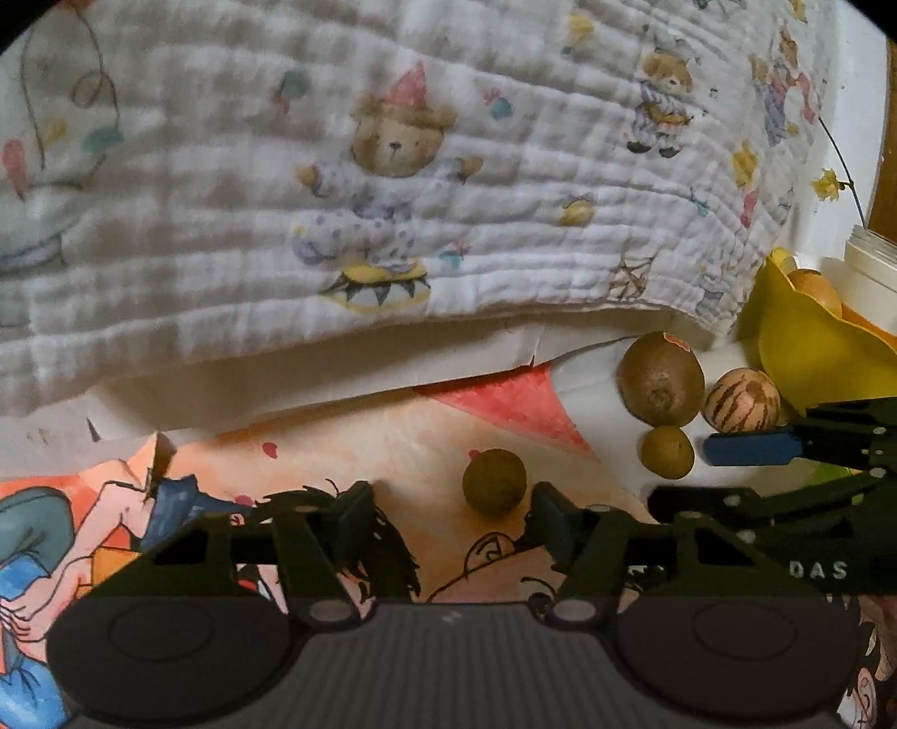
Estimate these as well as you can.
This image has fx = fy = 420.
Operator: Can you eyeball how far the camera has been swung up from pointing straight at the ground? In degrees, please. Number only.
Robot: 51
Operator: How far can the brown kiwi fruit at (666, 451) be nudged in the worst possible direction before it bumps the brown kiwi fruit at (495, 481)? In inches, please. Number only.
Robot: 3.0
